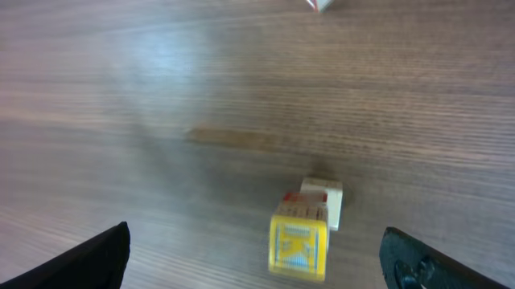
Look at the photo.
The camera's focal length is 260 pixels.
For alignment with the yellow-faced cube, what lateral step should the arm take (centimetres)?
Right by 2.3 cm
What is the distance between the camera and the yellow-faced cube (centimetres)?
13.7 cm
